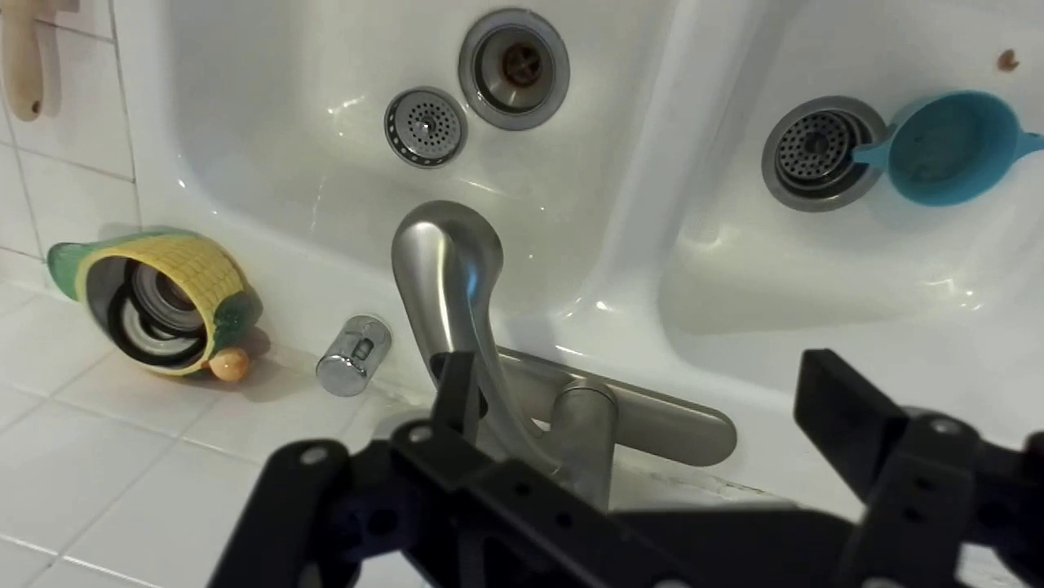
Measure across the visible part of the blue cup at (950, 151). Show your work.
Real size ≈ 9.7 cm
Endpoints: (915, 103), (981, 193)
Size in the image = sqrt((981 - 915)^2 + (193 - 103)^2) = 112 px
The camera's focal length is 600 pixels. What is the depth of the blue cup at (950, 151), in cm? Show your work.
Distance from the camera = focal length * real size / size in the image = 600 * 9.7 / 112 = 52.0 cm
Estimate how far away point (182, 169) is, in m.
0.479
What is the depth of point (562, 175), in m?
0.631
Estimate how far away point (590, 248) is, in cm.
51.5
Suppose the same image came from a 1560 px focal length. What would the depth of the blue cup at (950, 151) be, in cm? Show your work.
Distance from the camera = focal length * real size / size in the image = 1560 * 9.7 / 112 = 135.1 cm
